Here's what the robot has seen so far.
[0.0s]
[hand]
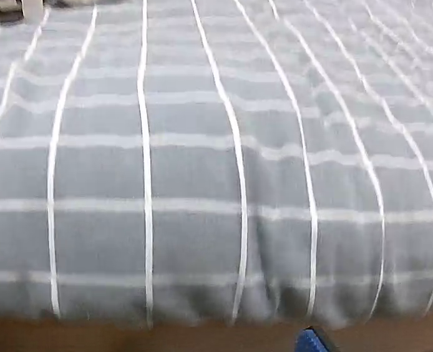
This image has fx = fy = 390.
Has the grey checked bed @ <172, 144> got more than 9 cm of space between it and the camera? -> Yes.
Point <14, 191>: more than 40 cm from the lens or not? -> No.
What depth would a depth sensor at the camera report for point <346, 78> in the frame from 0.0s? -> 30.7 cm.
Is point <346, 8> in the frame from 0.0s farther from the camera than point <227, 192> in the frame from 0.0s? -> Yes.
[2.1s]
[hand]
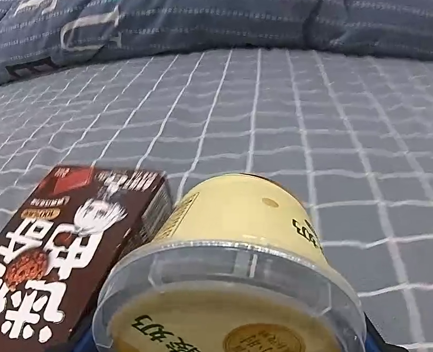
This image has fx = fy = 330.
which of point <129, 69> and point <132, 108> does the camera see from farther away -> Point <129, 69>.
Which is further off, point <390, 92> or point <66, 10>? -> Point <66, 10>.
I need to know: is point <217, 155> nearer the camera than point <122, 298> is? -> No.
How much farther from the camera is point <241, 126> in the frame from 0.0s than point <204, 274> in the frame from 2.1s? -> 14.6 cm.
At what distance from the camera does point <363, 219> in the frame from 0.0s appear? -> 21.0 cm.
